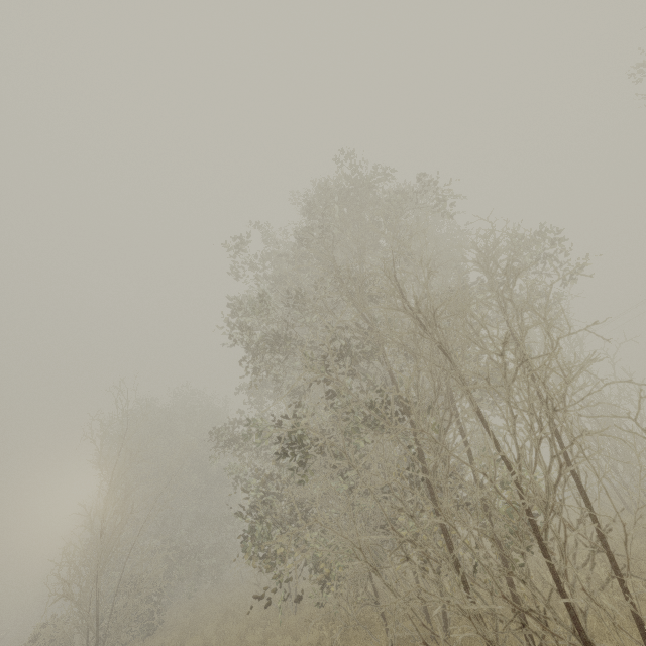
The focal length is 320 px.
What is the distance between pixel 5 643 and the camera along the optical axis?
102 ft

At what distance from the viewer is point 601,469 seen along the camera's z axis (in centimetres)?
1282

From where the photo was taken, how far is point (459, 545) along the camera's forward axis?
164 inches

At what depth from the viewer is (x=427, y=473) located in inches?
241

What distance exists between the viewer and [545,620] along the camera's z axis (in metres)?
3.94

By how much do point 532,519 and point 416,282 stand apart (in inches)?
299

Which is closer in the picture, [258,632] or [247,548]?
[247,548]

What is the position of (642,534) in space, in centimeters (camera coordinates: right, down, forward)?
(1056, 699, 1068)

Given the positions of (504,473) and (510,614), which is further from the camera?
(510,614)

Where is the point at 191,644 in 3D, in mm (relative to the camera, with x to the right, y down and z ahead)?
(-5219, 12737, 12797)

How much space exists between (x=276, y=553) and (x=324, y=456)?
3.11 meters

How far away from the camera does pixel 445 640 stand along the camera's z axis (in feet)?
17.6

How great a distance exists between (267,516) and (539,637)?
8059 millimetres

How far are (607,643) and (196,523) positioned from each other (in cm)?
2548

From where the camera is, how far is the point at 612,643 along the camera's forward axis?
20.0 ft

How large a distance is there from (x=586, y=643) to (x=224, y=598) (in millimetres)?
23198

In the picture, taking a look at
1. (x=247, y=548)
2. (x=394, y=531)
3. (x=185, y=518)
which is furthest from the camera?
(x=185, y=518)

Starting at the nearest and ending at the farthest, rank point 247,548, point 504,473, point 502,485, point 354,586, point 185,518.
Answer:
point 502,485, point 504,473, point 354,586, point 247,548, point 185,518

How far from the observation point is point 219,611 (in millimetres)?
18062

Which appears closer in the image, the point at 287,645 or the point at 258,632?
the point at 287,645

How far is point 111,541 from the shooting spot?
14.6 m

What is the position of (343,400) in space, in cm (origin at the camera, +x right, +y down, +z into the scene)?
(52, 194, 812)
